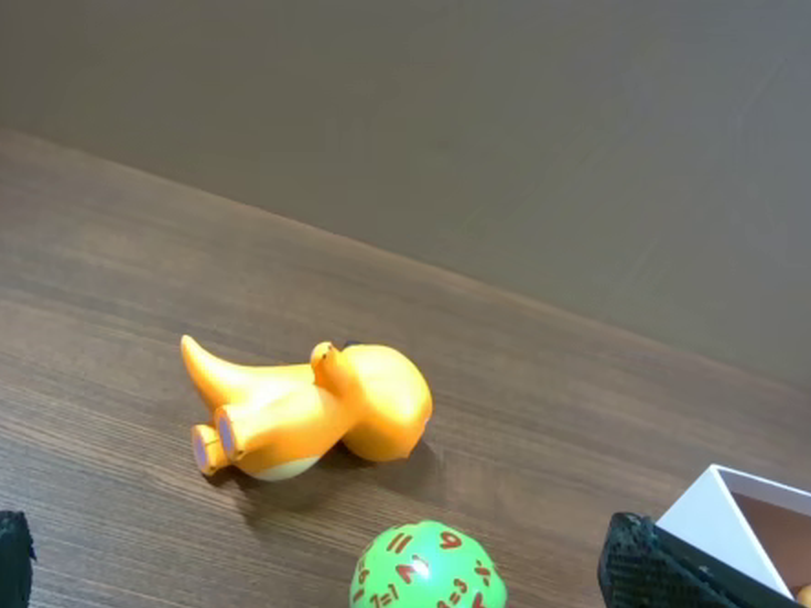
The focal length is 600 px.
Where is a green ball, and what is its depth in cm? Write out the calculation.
Location: (425, 583)
Edge pixels: (350, 589), (506, 589)
Span in pixels = 506 − 350 = 156 px
Actual span ≈ 6.3 cm
Depth = focal length × actual span / span in pixels = 600 × 6.3 / 156 = 24.2 cm
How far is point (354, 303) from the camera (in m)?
0.524
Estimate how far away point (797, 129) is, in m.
0.513
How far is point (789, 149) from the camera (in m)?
0.522
